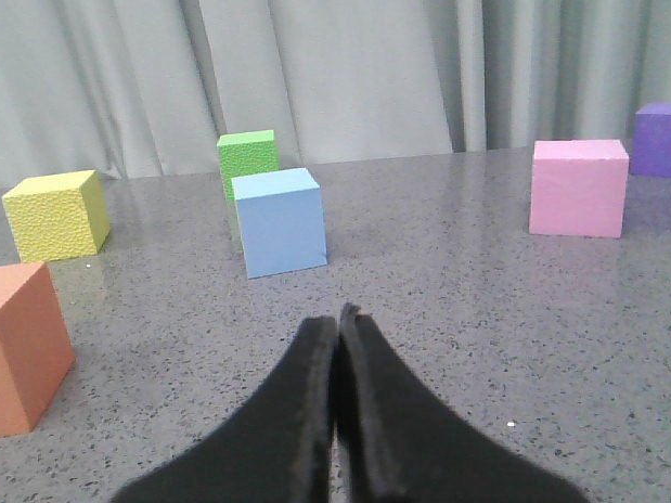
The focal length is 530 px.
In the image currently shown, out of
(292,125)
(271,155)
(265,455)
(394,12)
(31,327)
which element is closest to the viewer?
(265,455)

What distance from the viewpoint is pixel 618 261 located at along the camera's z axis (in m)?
0.359

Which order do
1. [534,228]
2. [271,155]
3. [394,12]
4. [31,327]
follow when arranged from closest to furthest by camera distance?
1. [31,327]
2. [534,228]
3. [271,155]
4. [394,12]

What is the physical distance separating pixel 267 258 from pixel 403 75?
0.369m

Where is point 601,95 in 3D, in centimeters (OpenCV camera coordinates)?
(32.8, -19.2, 65.3)

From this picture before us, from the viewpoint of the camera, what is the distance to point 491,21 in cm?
65.7

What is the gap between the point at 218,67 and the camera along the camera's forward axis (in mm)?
635

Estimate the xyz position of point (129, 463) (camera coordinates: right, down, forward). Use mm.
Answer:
(-87, 90, 232)

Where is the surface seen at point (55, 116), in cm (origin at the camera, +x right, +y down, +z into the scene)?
(-36.0, -17.4, 68.3)

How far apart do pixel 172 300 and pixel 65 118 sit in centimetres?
44.4

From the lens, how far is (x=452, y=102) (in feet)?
2.218

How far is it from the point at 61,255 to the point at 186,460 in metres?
0.447

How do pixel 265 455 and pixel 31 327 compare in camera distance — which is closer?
pixel 265 455

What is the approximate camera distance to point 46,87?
26.35 inches

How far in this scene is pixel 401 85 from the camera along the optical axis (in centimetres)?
65.3

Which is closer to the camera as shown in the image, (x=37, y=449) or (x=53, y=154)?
(x=37, y=449)

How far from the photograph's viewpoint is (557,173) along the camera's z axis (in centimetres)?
38.8

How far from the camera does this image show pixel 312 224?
0.383 metres

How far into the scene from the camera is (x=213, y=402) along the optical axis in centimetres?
26.4

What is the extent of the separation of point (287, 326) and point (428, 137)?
429 mm

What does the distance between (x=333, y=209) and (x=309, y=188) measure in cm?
14.5

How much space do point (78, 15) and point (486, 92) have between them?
527 mm

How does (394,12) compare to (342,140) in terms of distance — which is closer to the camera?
(394,12)
